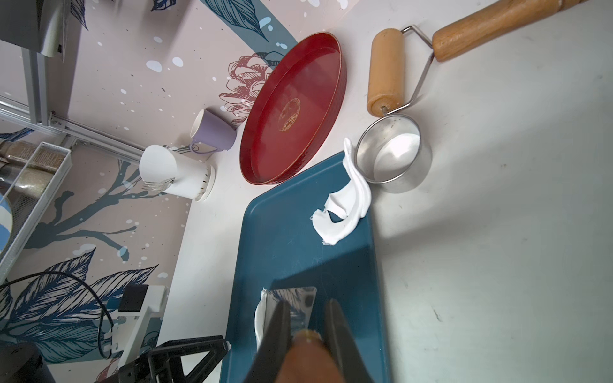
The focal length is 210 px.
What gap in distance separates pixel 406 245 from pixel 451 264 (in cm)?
3.8

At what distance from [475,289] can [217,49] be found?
595mm

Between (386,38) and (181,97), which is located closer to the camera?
(386,38)

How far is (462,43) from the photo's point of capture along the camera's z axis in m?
0.20

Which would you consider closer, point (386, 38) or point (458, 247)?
point (458, 247)

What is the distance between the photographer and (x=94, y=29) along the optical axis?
45.1 cm

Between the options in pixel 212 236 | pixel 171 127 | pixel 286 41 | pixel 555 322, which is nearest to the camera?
pixel 555 322

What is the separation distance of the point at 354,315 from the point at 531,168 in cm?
18.5

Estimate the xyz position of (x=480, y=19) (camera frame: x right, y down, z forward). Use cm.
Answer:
(15.4, -14.1, 19.1)

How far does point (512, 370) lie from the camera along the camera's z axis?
0.447 ft

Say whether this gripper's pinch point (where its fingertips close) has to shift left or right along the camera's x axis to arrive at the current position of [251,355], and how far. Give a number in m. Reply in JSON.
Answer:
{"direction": "left", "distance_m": 0.079}

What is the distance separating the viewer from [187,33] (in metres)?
0.46

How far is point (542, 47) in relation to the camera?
0.18 meters

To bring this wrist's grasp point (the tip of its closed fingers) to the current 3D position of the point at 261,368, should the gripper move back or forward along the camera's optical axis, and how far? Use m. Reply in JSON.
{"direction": "back", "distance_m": 0.037}

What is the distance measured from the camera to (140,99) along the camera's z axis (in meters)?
0.59

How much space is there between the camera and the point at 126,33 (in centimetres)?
45.8

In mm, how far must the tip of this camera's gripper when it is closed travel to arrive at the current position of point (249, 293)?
287

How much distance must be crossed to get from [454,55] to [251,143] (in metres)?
0.42

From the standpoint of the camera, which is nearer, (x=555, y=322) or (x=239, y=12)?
(x=555, y=322)

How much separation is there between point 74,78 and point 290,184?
2.065 feet

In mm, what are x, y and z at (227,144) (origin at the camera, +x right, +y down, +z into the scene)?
(-235, -123, 634)

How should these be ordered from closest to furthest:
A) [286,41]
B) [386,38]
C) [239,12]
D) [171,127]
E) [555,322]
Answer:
[555,322] → [386,38] → [239,12] → [286,41] → [171,127]

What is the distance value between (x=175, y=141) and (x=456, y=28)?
78.6cm

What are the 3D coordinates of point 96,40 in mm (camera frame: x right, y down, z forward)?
(-460, -302, 468)

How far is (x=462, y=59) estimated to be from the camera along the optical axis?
0.727 feet

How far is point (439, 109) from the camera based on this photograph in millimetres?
223

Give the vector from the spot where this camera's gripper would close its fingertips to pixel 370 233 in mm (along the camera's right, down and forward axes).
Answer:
(65, -8, 126)
